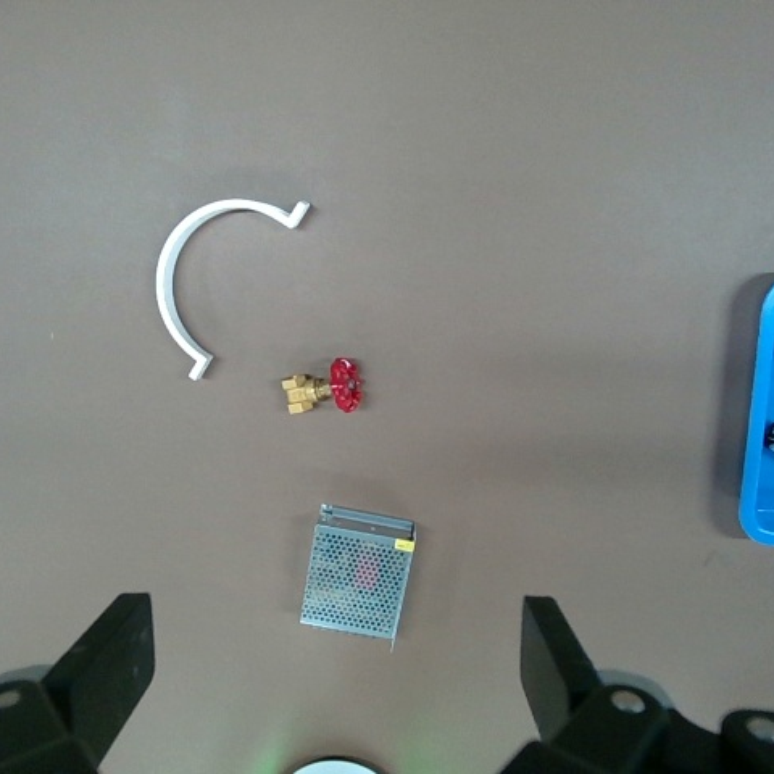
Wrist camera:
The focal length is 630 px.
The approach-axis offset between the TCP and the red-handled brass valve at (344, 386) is 414 millimetres.
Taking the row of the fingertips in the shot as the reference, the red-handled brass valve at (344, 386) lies above it.
